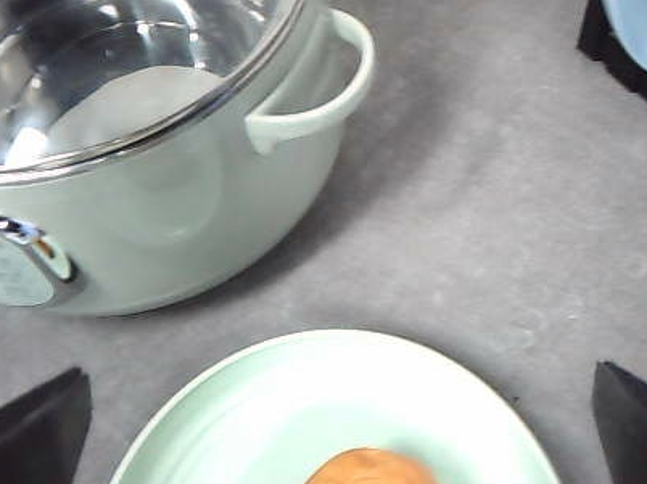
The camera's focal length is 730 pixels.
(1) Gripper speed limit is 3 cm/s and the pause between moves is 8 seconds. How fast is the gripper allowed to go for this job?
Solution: 3 cm/s
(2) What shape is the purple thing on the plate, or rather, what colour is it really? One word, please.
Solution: Orange
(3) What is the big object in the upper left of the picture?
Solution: A pale green cooking pot
(4) Tell me how far into the scene the spot at [628, 356] sits, measured from the camera. (Unit: millimetres)
Solution: 354
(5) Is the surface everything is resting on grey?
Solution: Yes, the surface is grey.
